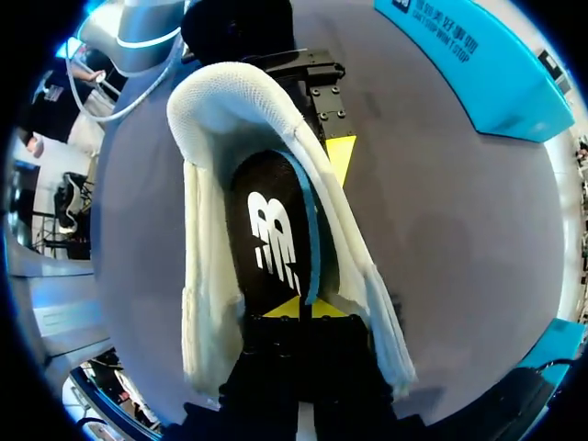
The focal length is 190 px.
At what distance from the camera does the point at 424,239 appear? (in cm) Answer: Depth: 15 cm.
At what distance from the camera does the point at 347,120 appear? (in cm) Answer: Depth: 11 cm.
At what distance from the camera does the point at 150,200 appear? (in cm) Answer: Depth: 17 cm.
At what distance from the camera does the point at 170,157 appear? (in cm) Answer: Depth: 17 cm.
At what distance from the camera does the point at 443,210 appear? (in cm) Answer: Depth: 15 cm.
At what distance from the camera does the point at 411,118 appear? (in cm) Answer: Depth: 16 cm.
